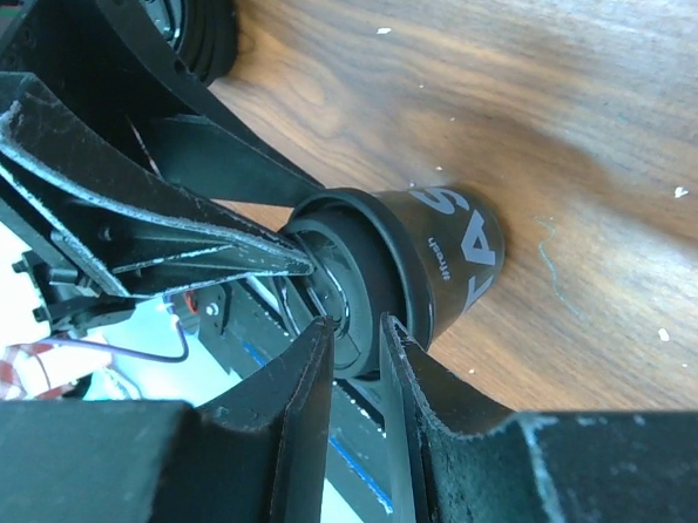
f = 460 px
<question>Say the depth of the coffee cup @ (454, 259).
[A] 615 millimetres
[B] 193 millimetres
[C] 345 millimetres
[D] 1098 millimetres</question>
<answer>[B]</answer>
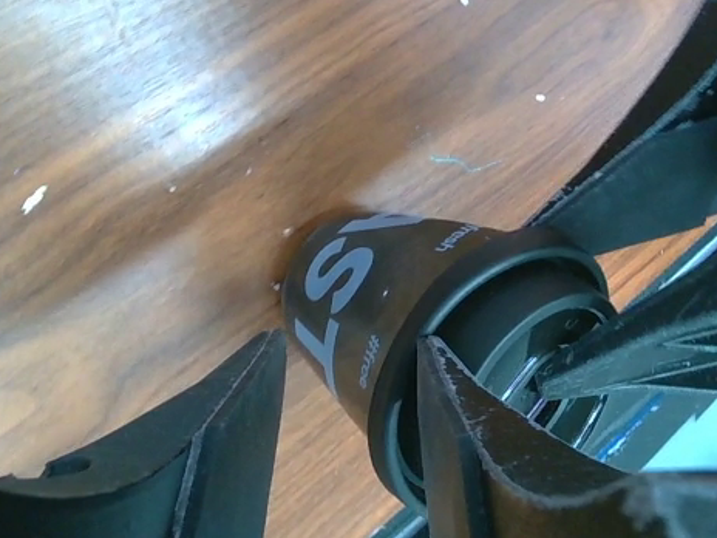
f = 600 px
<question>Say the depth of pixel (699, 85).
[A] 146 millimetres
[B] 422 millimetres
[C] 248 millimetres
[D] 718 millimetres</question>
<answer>[A]</answer>
